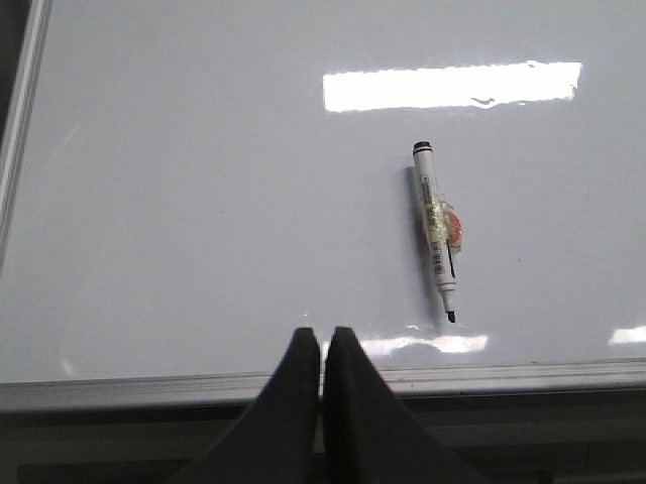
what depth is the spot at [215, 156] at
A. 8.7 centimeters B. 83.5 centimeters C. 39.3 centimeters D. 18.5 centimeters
C
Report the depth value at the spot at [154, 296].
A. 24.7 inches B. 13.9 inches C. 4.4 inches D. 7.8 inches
B
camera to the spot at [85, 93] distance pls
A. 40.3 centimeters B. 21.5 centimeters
A
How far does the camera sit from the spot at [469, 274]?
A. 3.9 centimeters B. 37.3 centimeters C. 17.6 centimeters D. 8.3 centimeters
B
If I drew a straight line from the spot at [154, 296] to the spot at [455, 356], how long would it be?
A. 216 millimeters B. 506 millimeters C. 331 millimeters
A
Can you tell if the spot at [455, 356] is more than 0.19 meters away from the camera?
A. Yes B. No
A
